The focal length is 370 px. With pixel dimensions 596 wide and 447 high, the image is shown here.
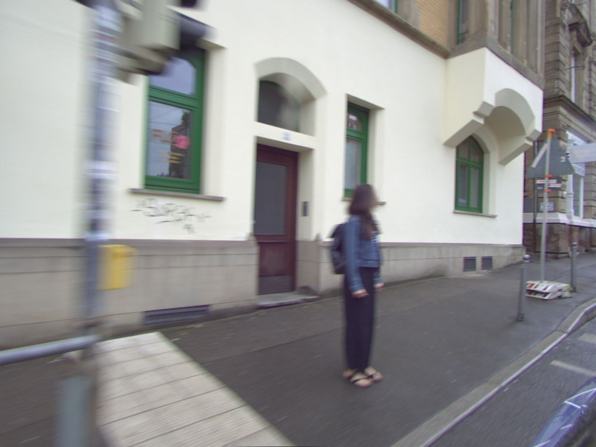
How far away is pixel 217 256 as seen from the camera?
4.63 metres

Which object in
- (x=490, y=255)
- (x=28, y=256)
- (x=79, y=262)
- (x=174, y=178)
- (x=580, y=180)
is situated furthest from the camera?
(x=580, y=180)

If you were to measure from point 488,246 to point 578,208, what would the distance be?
10172 mm

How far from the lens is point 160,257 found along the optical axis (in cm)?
415

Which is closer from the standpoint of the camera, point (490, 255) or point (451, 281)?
point (451, 281)

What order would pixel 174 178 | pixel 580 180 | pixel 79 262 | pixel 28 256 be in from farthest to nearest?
1. pixel 580 180
2. pixel 174 178
3. pixel 79 262
4. pixel 28 256

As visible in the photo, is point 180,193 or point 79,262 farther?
point 180,193

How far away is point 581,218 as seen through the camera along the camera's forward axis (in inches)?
593

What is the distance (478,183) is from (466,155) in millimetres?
877

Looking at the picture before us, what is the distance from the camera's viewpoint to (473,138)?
395 inches

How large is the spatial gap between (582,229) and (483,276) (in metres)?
9.28

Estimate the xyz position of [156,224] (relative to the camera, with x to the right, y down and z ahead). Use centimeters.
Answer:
(-164, 2, 421)

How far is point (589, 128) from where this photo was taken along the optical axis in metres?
15.6

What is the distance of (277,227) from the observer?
7.08 m

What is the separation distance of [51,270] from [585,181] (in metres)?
19.7

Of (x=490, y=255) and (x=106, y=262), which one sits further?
(x=490, y=255)

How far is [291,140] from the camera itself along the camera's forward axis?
5.70 m

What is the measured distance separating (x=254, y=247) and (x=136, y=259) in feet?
5.12

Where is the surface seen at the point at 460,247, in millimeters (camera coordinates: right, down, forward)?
(3731, 539, 8731)

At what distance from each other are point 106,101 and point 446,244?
8.01 meters

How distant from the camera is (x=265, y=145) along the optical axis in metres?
5.77

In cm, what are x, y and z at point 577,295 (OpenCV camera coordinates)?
(489, 121, 674)

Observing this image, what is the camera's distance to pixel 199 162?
4876 millimetres
